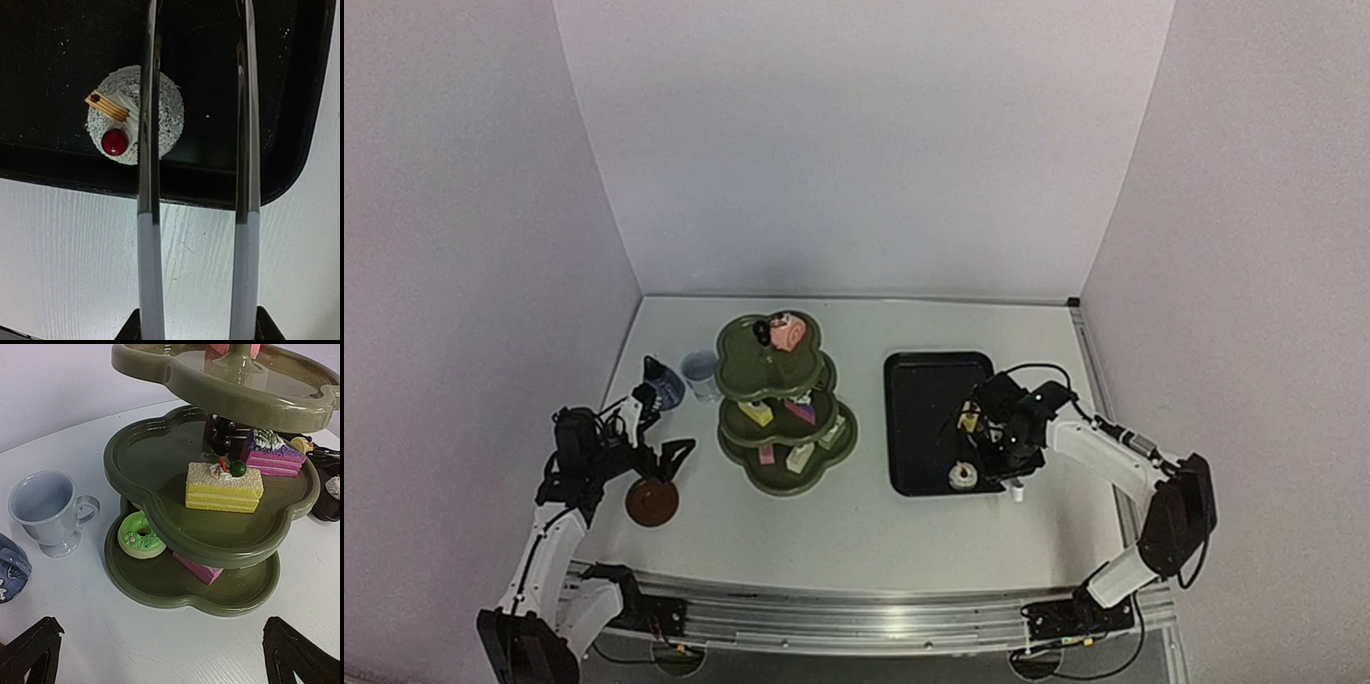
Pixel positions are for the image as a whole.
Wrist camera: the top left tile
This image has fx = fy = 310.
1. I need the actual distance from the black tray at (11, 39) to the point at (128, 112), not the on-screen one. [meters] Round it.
0.10 meters.
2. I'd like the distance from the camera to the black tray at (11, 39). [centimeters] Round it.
17 centimeters.
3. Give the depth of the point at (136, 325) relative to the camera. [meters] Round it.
0.08 meters.
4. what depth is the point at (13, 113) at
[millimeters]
184 millimeters.
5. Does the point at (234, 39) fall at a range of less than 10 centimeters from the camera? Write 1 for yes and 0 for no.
0
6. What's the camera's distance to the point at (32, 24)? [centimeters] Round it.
17 centimeters.
